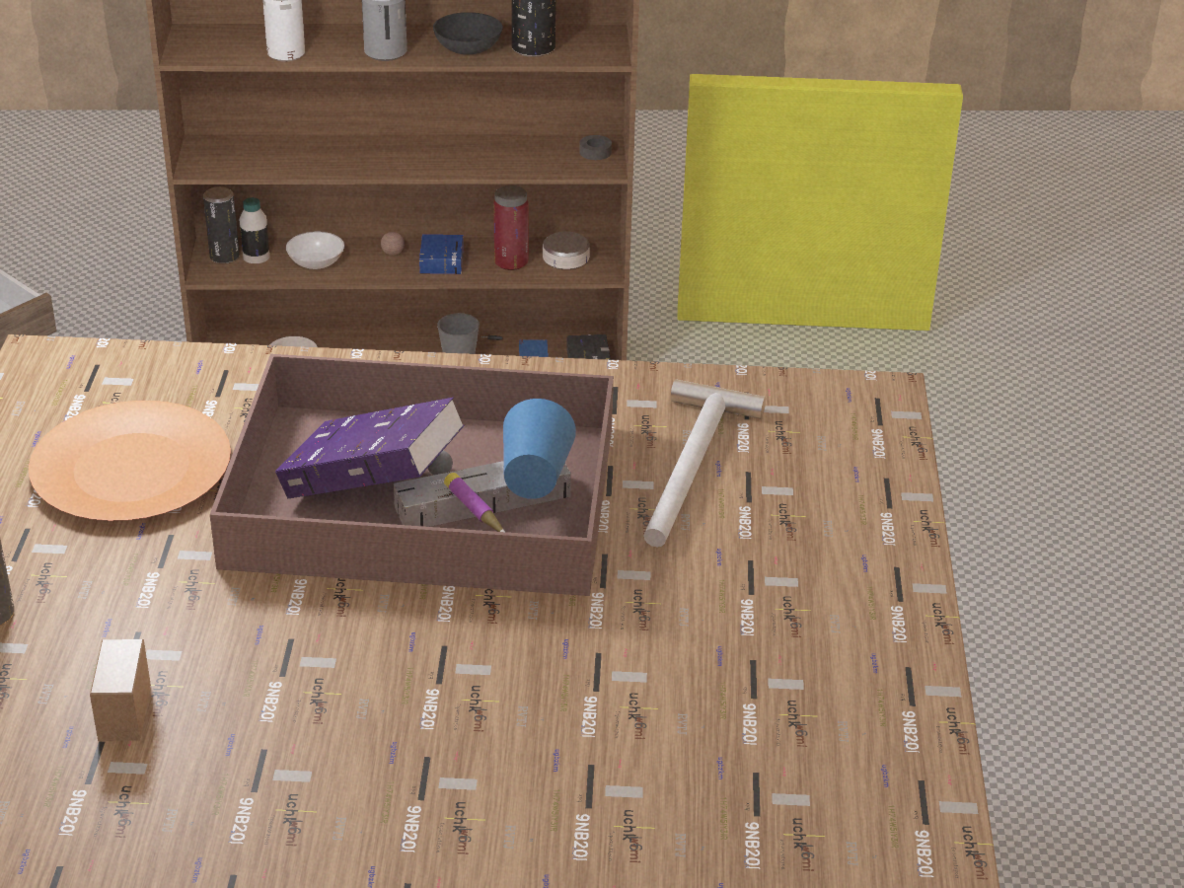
Report the depth value at the block near <120, 690>.
6.3 ft.
How far off is the plate near <129, 460> from whoever took this picture?
7.6 ft.
Which of the spot at <13, 811> and the spot at <450, 448> is at the greater distance from the camera?
The spot at <450, 448>.
the depth at the marker near <472, 500>?
7.2 ft.
How far does the plate near <129, 460> sit from the block near <120, 690>?
1.5 ft.
What is the Euclidean distance between the marker near <472, 500> and the ball near <441, 464>?
0.4 ft.
Which is nearer to us in this shot, the spot at <898, 631> or the spot at <706, 184>?
The spot at <898, 631>.
